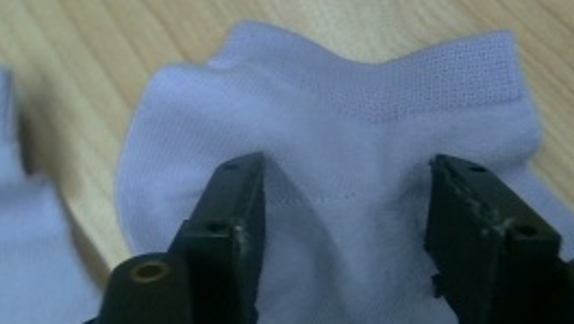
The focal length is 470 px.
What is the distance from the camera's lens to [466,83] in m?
0.099

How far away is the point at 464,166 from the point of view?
0.088m

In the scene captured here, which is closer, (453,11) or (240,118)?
(240,118)

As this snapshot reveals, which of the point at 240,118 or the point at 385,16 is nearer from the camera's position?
the point at 240,118

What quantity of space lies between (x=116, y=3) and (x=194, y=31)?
0.023 m

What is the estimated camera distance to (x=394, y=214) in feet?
0.315

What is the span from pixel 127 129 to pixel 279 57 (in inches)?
1.71

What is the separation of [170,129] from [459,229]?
60mm

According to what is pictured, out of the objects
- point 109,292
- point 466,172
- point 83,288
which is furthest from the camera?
point 83,288

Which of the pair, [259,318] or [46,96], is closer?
[259,318]

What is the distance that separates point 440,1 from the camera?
0.415 feet

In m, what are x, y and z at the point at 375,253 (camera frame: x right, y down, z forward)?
(0.018, 0.018, 0.094)

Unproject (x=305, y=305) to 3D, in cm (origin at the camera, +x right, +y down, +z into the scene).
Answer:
(0.4, 2.8, 9.2)

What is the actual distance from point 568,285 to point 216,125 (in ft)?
0.222

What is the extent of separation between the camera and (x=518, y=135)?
9.8 cm

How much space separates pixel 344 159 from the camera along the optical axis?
9.7cm

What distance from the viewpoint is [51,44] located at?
0.127m

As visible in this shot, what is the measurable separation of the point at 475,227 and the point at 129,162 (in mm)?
80

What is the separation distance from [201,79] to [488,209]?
0.060 metres

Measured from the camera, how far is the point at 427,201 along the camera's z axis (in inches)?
3.82

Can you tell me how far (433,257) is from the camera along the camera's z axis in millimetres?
90

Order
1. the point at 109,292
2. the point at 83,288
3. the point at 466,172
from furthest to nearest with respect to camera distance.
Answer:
the point at 83,288 → the point at 466,172 → the point at 109,292

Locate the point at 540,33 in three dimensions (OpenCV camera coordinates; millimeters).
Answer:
(67, -34, 123)
